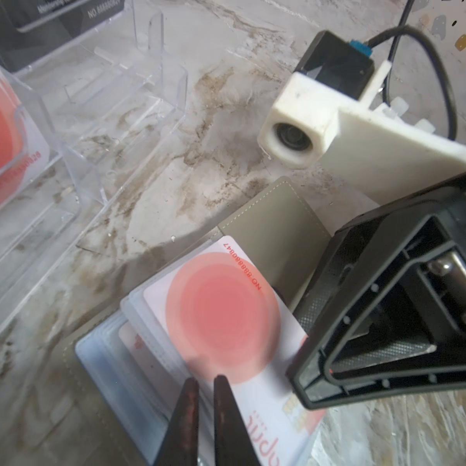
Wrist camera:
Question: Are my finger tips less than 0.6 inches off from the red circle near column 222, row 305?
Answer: No

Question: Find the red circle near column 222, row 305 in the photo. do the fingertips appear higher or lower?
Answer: Lower

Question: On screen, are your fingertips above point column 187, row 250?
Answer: No

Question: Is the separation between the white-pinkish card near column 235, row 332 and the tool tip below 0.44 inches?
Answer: No

